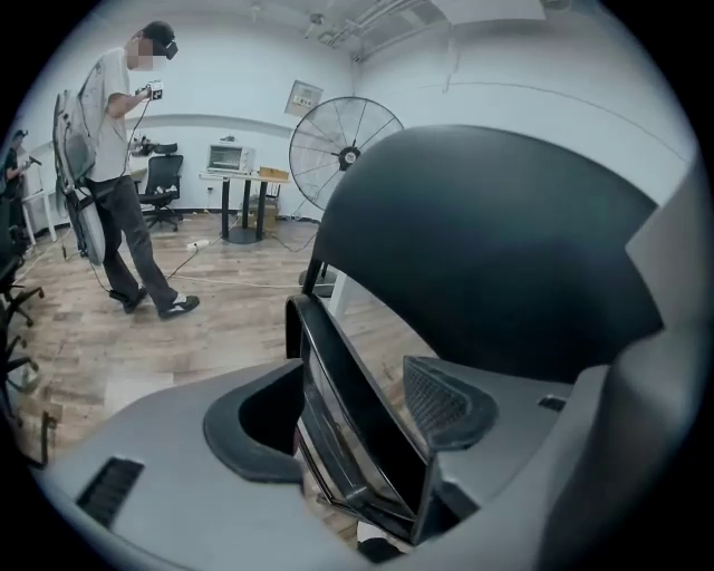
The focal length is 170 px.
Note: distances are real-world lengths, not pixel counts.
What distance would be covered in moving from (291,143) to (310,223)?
2.223 m

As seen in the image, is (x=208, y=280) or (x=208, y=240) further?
(x=208, y=240)

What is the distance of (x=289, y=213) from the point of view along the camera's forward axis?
282.6cm

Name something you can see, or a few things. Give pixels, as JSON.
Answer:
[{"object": "person", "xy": [122, 166]}, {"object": "backrest", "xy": [491, 255]}]

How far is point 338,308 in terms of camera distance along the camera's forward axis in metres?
0.641

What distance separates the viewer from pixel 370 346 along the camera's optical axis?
1.153 metres

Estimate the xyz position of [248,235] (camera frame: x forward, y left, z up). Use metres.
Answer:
(1.901, 1.353, 0.575)

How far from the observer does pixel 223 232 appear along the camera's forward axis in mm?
1659

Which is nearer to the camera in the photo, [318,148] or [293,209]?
[318,148]

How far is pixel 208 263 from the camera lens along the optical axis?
126.2cm

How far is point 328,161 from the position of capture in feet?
3.175

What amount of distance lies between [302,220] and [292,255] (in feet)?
4.846

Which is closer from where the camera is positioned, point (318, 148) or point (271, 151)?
point (318, 148)

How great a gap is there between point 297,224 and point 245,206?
0.966 metres

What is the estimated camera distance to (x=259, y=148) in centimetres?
199.5

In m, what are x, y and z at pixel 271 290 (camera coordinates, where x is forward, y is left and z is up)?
(1.289, 0.675, -0.078)

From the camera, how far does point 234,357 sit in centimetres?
76.2

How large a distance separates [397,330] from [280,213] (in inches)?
106.68
